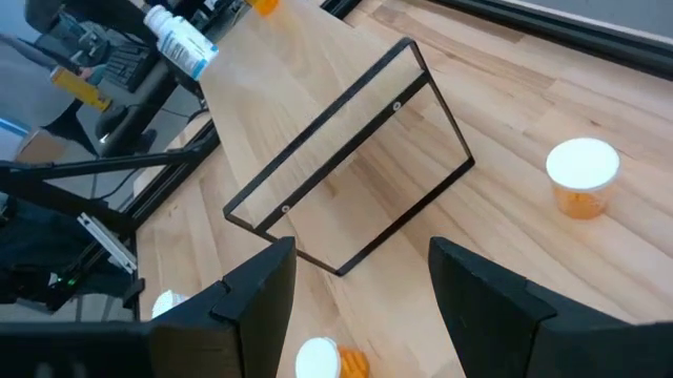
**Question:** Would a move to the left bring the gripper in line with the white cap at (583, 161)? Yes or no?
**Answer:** No.

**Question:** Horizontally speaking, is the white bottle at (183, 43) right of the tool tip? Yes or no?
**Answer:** No.

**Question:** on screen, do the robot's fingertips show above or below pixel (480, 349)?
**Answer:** Above.

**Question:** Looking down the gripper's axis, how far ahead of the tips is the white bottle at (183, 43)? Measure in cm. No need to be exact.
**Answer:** 37 centimetres.

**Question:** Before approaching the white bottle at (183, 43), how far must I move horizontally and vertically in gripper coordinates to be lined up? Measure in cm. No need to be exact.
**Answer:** 20 centimetres left, then 8 centimetres up.

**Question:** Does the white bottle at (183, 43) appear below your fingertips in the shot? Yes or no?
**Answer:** No.

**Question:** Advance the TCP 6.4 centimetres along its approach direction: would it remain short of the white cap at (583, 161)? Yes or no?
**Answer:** Yes.

